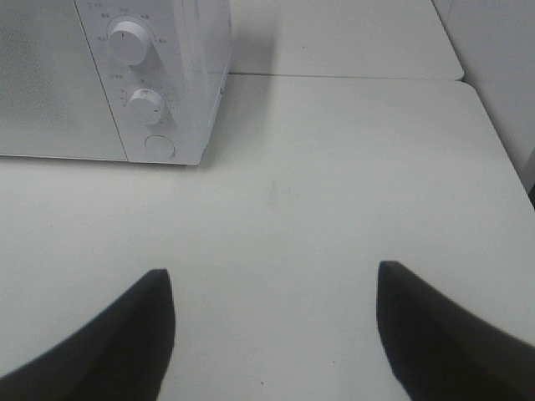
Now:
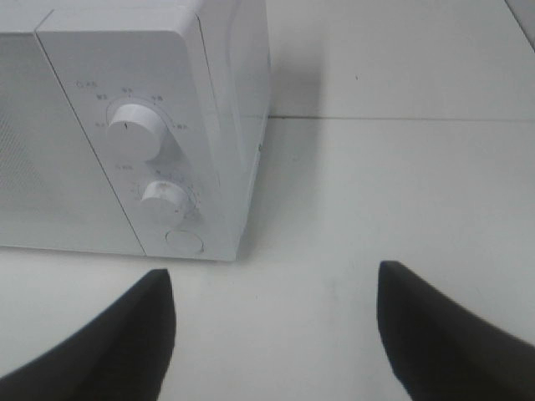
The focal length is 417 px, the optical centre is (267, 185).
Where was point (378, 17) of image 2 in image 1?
[324, 1]
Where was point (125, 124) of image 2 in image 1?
[122, 32]
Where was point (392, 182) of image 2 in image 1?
[324, 119]
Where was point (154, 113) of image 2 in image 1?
[142, 28]
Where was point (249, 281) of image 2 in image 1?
[210, 181]
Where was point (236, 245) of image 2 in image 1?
[200, 152]
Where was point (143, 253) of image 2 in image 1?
[126, 159]
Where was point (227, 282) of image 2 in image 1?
[193, 182]
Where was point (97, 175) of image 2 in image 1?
[95, 83]
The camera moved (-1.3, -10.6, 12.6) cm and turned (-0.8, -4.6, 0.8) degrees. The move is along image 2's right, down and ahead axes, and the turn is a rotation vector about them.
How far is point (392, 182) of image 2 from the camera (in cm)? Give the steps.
In image 1: (324, 119)
Lens distortion: small
Without the rotation = (324, 119) rotated by (0.8, 4.6, -0.8) degrees = (358, 111)
Parallax in y = 111 - 182 = -71 px
Pixels from centre = 111 - 185 = -74 px
Depth = (focal length × move down - pixels from centre × move ahead) / parallax = (417 × (-10.6) - (-74) × 12.6) / (-71) = (-4420.2 - (-932.4)) / (-71) = -3487.8 / (-71) = 49.1 cm
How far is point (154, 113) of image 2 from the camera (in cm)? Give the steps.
In image 1: (142, 28)
Lens distortion: small
Without the rotation = (142, 28) rotated by (0.8, 4.6, -0.8) degrees = (175, 26)
Parallax in y = 26 - 113 = -87 px
Pixels from centre = 26 - 185 = -159 px
Depth = (focal length × move down - pixels from centre × move ahead) / parallax = (417 × (-10.6) - (-159) × 12.6) / (-87) = (-4420.2 - (-2003.4)) / (-87) = -2416.8 / (-87) = 27.8 cm
